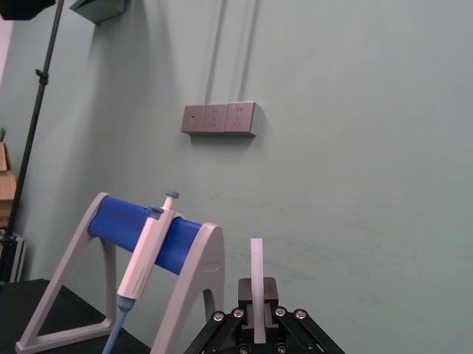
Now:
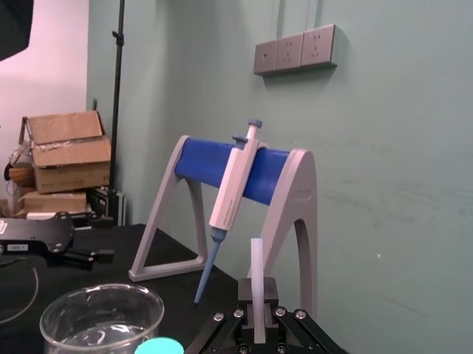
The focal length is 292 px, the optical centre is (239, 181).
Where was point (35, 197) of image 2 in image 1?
out of view
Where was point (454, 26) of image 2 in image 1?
[343, 120]
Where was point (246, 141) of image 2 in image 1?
[162, 211]
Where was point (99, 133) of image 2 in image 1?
[3, 168]
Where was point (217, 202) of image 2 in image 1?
[128, 270]
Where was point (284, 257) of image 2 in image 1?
[199, 315]
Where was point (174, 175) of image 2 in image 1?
[86, 233]
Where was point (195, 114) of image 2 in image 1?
[119, 161]
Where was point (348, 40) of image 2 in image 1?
[265, 116]
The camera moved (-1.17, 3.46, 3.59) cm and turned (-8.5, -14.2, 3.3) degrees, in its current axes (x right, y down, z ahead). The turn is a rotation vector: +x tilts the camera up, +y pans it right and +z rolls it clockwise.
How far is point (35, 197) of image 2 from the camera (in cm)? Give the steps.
Match in image 1: out of view, so can't triangulate
Depth ≈ 154.0 cm
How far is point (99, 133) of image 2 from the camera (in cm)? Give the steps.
Match in image 1: (3, 168)
Lens distortion: small
Corrected for the turn = (3, 168) rotated by (8.5, 14.2, -3.3) degrees = (101, 139)
Shift in y = 139 - 133 = 6 px, too small to triangulate
Depth ≈ 169.6 cm
